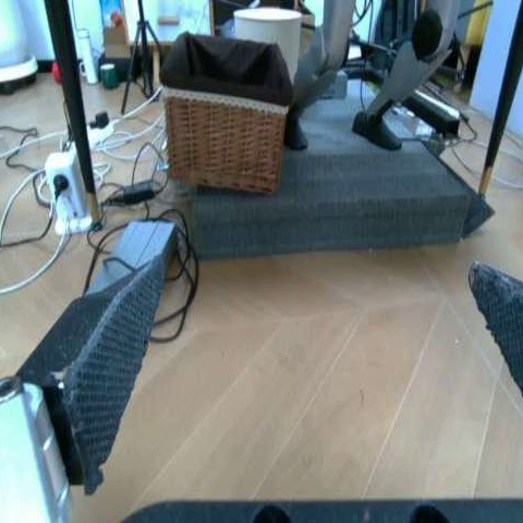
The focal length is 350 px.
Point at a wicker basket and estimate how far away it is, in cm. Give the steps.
Pixel: (223, 138)
Opposite edges: (168, 134), (281, 149)
Size in pixels = √((281 - 168)² + (149 - 134)²) = 114 px
Real size ≈ 28.7 cm
Depth = focal length · real size / size in pixels = 350 · 28.7 / 114 = 88.1 cm
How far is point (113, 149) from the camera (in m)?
1.48
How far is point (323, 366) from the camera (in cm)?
73.5
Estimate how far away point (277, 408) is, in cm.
67.0
